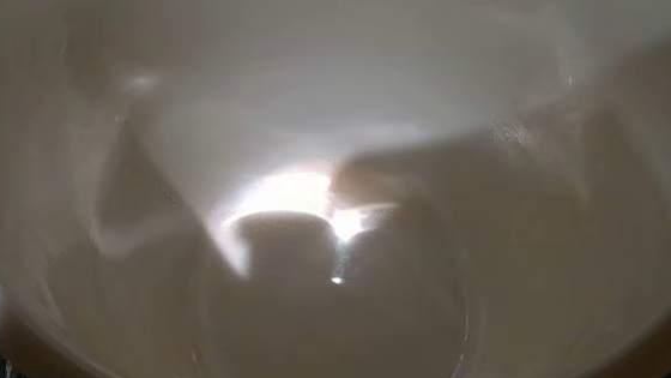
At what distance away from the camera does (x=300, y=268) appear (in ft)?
0.43

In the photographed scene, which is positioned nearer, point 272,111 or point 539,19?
point 539,19

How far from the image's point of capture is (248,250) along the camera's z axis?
0.428 feet

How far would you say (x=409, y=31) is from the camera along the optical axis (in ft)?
0.34

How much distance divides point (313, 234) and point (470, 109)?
3.6 cm

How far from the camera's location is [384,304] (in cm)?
13.0

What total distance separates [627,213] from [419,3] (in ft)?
0.12

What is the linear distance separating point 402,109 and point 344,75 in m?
0.01

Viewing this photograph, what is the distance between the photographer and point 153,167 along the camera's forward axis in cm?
11.1

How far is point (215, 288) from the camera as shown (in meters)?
0.13

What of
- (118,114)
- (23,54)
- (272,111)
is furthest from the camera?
(272,111)

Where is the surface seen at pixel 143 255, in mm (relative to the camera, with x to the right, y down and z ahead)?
(-29, 10, 115)

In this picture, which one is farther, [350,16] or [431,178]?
[431,178]

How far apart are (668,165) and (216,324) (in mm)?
76

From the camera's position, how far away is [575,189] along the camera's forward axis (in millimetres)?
97

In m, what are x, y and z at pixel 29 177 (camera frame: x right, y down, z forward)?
(-0.033, -0.001, 0.080)

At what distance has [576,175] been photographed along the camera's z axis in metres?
0.10

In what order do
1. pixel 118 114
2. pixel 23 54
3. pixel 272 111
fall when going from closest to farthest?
1. pixel 23 54
2. pixel 118 114
3. pixel 272 111

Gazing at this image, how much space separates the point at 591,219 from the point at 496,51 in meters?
0.02

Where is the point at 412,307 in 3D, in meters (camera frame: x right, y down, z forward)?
(0.012, 0.020, 0.130)

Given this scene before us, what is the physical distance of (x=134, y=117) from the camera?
101 millimetres

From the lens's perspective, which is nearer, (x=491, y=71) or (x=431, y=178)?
(x=491, y=71)
